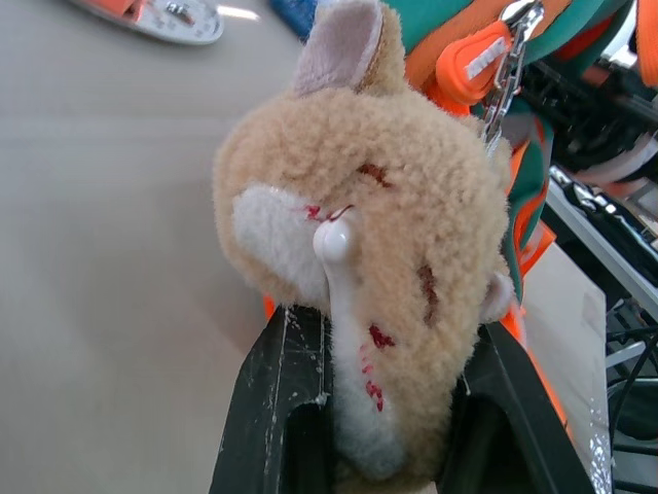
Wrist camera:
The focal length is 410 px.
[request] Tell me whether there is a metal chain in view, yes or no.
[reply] Yes, there is a metal chain in view.
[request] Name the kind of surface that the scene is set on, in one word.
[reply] Table
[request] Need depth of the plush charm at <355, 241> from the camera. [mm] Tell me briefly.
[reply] About 62mm from the camera.
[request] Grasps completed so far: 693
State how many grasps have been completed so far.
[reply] 693 grasps
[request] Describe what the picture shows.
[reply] A black gripper holds a tan and white plush animal charm with a metal chain above a pale surface, with green and orange items behind it.
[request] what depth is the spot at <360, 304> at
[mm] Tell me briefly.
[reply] Roughly 61mm from the viewpoint.
